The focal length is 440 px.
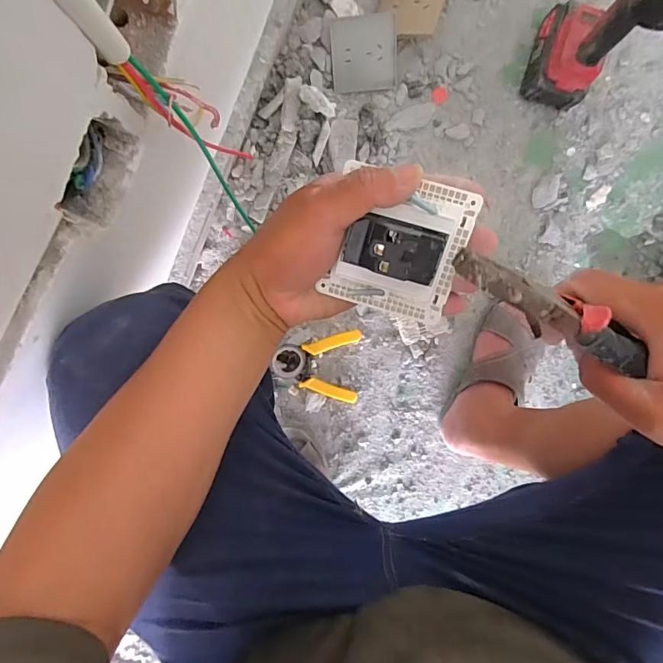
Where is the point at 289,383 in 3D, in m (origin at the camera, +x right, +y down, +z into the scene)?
(-0.064, 0.080, 0.675)

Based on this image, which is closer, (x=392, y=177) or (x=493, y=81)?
(x=392, y=177)

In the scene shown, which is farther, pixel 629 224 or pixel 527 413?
pixel 629 224

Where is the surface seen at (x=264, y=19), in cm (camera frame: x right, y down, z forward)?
(-7.6, -35.6, 50.5)

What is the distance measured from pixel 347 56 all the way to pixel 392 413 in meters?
0.51

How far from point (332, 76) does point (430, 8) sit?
0.14 m

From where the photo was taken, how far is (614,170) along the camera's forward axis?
25.84 inches

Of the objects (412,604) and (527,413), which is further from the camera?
(527,413)

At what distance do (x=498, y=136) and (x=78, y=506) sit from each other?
0.67 m

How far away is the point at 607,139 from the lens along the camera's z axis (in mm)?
649

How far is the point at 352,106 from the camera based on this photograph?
0.61 m

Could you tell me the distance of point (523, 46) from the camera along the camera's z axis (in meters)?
0.62

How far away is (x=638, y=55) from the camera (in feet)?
2.08

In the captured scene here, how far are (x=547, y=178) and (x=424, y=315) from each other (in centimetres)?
48.3

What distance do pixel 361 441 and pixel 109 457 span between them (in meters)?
0.50

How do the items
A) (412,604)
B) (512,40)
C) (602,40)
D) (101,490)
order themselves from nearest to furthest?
1. (101,490)
2. (412,604)
3. (602,40)
4. (512,40)

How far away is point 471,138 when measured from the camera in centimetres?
63.7

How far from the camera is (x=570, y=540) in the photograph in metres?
0.33

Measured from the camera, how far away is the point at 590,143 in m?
0.65

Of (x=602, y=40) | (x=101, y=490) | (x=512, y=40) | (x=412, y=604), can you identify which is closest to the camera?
(x=101, y=490)

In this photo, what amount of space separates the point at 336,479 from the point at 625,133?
681 millimetres

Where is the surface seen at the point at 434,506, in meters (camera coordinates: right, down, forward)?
(0.169, 0.287, 0.727)

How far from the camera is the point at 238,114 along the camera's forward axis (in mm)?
532
